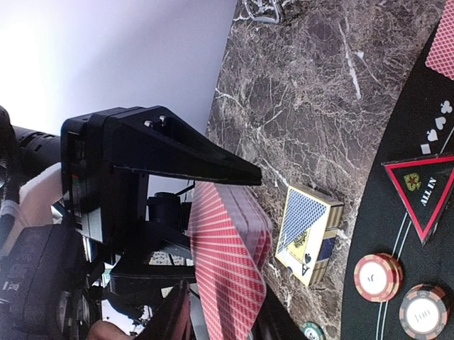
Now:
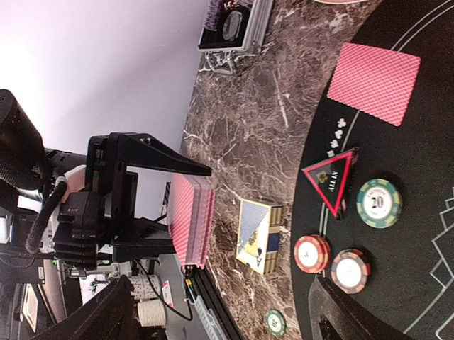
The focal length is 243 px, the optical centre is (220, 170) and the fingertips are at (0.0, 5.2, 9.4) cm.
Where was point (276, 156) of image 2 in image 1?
[340, 135]
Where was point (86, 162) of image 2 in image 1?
[61, 161]
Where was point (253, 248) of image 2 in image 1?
[299, 252]
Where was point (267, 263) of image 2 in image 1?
[315, 274]
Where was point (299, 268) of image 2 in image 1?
[358, 291]
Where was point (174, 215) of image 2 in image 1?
[199, 225]
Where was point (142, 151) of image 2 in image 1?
[145, 146]
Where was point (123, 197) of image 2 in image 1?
[126, 200]
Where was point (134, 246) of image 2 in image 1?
[139, 279]
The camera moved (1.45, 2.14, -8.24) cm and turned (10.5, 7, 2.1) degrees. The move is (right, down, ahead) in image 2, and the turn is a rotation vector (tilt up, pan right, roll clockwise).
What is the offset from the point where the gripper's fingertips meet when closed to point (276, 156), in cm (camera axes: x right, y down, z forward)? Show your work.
In image 1: (340, 135)
Lens distortion: too large to triangulate
Depth by eye ≈ 30.5 cm
Right of the camera = (x − centre x) × depth ÷ focal length = (276 − 220) × 30.5 ÷ 243 = 7.0 cm
Down from the camera = (y − centre y) × depth ÷ focal length = (156 − 170) × 30.5 ÷ 243 = -1.8 cm
Offset = (right, down, depth) − fingertips = (7.0, -1.8, 30.5) − (0.0, 5.2, 9.4) = (7.0, -7.0, 21.1) cm
Is that point where the fingertips would close? no
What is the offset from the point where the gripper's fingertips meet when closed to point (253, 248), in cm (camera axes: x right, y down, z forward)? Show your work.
In image 1: (299, 252)
Lens distortion: large, but it mostly cancels out here
With the camera's turn undone = (299, 252) rotated by (-10.5, -7, -2.1) degrees = (276, 299)
Shift in y = 299 − 248 = 51 px
Pixels from centre = 299 − 170 = 129 px
Depth = (focal length × move down − pixels from centre × move ahead) ÷ shift = (243 × 2.14 − 129 × (-8.24)) ÷ 51 = (520.02 − (-1062.96)) ÷ 51 = 1582.98 ÷ 51 = 31.0 cm
Right of the camera ≈ 4.4 cm
Down from the camera ≈ 10.3 cm
Offset = (right, down, depth) − fingertips = (4.4, 10.3, 31.0) − (0.0, 5.2, 9.4) = (4.4, 5.1, 21.6) cm
Is that point where the fingertips would close? no
